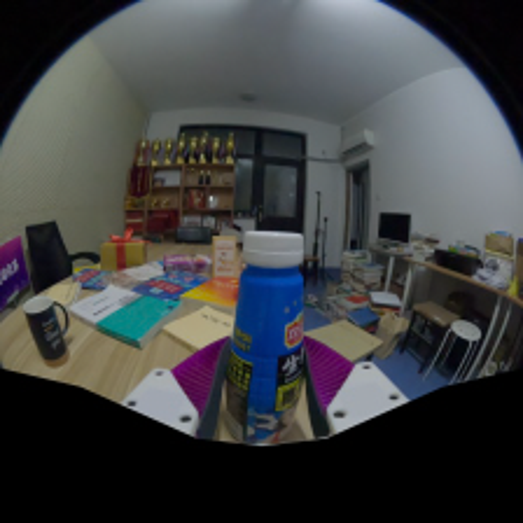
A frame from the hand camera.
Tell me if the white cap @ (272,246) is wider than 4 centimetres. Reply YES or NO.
NO

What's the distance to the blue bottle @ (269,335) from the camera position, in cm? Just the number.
10.6

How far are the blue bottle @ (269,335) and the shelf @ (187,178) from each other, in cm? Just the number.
336.7

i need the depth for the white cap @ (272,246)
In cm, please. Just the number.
11.0

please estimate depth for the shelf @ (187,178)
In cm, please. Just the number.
294.2

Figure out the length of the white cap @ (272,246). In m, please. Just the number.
0.033

